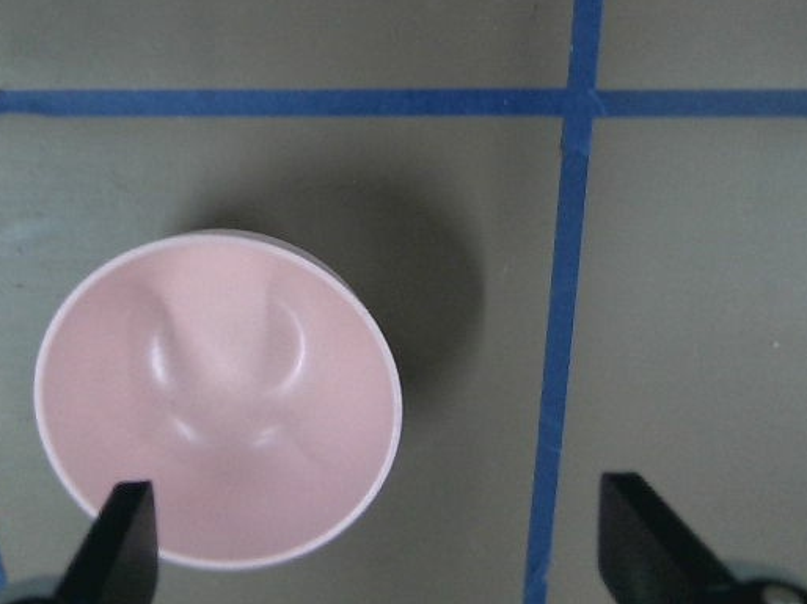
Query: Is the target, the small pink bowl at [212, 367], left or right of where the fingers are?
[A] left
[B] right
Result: A
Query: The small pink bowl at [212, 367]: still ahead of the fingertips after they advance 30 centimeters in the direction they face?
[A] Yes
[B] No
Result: B
